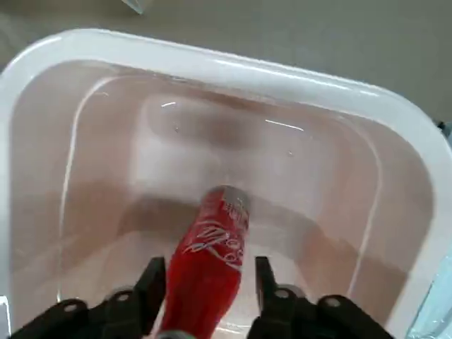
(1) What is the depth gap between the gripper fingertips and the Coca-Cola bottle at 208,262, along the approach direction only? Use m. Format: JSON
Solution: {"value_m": 0.009}
